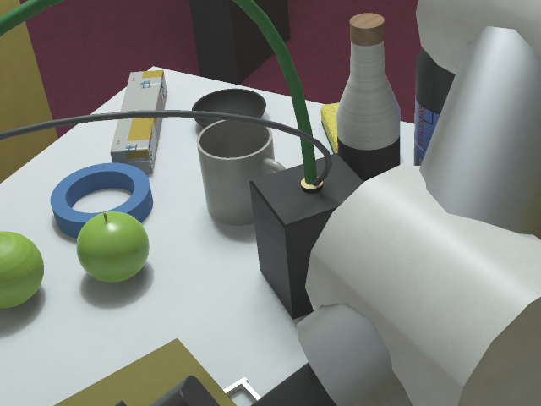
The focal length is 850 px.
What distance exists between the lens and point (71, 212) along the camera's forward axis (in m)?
0.903

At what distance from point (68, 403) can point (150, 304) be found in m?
0.156

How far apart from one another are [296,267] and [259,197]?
71 millimetres

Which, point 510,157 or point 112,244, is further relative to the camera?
point 112,244

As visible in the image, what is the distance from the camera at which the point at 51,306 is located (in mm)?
825

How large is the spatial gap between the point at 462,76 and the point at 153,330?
0.437 m

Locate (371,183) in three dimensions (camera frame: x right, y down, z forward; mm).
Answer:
(52, -10, 436)

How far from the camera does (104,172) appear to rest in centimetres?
96.1

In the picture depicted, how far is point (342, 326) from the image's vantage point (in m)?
0.417

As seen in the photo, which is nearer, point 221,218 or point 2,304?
point 2,304

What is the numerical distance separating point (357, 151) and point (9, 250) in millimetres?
338

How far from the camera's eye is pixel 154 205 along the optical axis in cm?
94.2

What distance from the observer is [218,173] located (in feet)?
2.834

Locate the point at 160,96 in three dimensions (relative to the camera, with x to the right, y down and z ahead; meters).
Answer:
(-0.140, -0.134, 1.077)

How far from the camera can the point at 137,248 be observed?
2.676 ft

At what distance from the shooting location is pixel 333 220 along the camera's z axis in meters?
0.434

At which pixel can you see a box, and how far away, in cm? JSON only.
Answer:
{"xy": [140, 132], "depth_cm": 99.8}

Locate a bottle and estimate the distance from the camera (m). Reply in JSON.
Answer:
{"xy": [368, 104], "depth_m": 0.768}

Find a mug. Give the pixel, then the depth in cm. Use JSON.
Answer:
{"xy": [235, 172], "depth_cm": 85.8}
